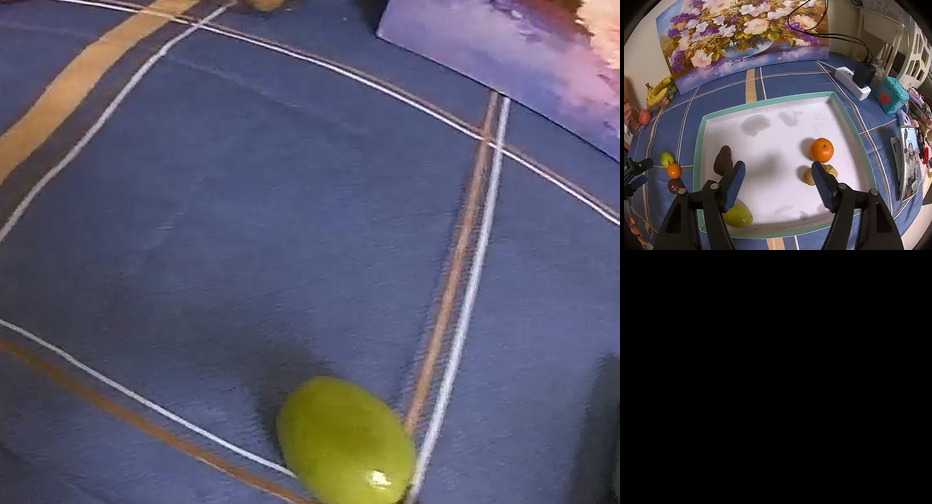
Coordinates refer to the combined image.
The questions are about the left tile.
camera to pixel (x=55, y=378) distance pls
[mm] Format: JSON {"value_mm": 177}
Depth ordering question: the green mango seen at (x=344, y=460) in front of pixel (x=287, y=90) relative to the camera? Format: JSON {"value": true}
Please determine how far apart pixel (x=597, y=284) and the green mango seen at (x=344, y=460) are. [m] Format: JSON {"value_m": 0.189}
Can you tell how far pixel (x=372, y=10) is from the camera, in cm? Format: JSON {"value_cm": 37.8}
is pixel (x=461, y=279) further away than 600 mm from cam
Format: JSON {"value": false}
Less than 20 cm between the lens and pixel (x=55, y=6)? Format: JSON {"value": false}
